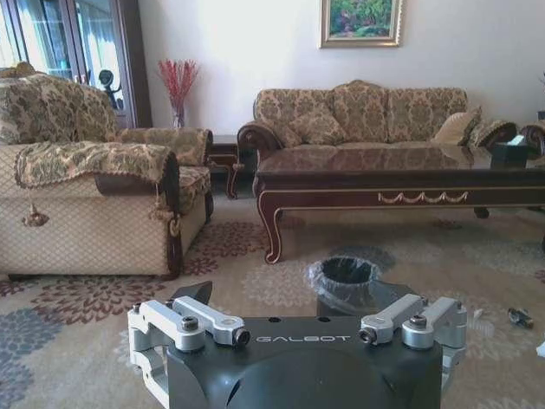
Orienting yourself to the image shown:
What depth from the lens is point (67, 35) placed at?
121.59 inches

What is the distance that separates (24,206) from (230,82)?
2497 mm

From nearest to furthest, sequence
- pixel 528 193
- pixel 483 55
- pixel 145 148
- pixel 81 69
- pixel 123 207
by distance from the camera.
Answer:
pixel 145 148 → pixel 123 207 → pixel 528 193 → pixel 81 69 → pixel 483 55

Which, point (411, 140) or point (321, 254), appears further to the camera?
point (411, 140)

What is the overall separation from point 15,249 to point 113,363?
884mm

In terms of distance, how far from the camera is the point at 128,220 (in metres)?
1.568

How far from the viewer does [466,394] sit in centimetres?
99.3

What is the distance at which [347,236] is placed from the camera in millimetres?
2194

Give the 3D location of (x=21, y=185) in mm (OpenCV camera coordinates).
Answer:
(-1012, -75, 1376)

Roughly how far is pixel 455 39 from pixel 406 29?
50.3 cm

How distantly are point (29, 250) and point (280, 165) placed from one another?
129.0 centimetres

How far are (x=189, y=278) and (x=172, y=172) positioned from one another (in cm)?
53.9

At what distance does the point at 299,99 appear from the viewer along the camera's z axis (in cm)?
331.0

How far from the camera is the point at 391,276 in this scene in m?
1.688

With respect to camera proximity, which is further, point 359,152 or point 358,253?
point 359,152

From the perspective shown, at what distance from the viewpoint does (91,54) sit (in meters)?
3.209

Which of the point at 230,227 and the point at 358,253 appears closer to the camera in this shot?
the point at 358,253

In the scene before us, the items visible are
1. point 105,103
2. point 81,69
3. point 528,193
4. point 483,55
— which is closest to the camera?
point 528,193

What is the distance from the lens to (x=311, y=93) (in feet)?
10.905

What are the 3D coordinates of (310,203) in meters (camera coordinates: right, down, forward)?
(0.194, -0.006, 1.732)

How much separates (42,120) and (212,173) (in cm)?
216.0

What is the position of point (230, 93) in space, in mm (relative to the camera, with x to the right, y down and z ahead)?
(-433, -1166, 3603)

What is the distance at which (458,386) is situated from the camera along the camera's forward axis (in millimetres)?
999
